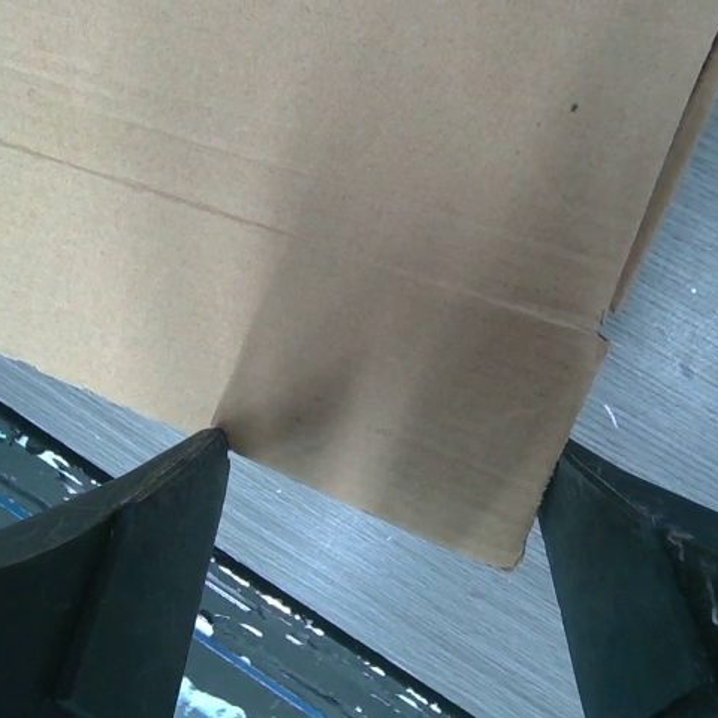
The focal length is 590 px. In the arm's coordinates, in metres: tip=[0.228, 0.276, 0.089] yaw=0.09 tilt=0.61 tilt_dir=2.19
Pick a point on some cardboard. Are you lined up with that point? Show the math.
Cardboard: pixel (340, 225)
Going straight down, the gripper lands at: (372, 436)
Gap right in the image ≈ -0.002 m
Gap up in the image ≈ 0.054 m
Image right, in the arm's axes = (cos(yaw), sin(yaw)) = (cos(0.09), sin(0.09)) = (0.996, 0.090)
Image up, in the arm's axes = (-sin(yaw), cos(yaw)) = (-0.090, 0.996)
Move = gap right × image right + gap up × image up = -0.002 × (0.996, 0.090) + 0.054 × (-0.090, 0.996) = (-0.007, 0.054) m
Goal = tip + move = (0.228, 0.276) + (-0.007, 0.054) = (0.221, 0.330) m
Distance to move = √((-0.007)² + 0.054²) = 0.054 m
Lined up (within 0.02 m)? 0.054 ≥ 0.02, so no
